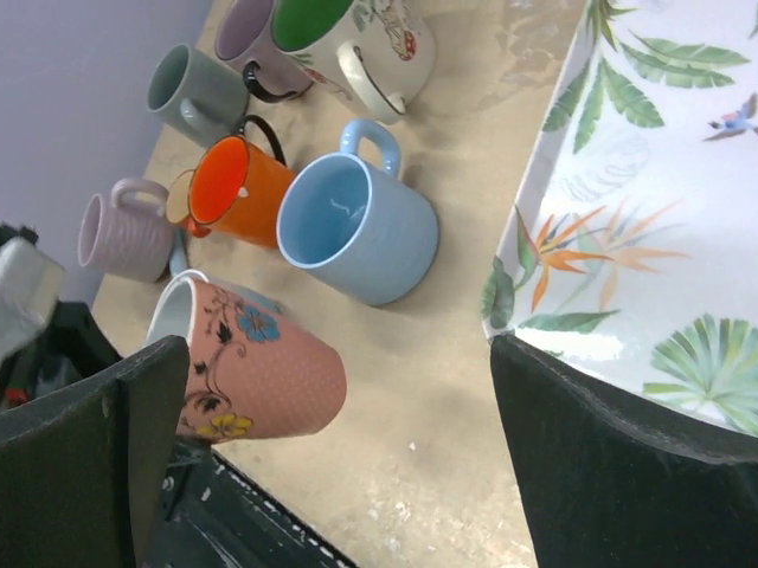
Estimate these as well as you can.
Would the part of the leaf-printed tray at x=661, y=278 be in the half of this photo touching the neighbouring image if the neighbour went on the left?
No
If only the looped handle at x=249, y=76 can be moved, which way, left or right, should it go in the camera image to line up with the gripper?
Right
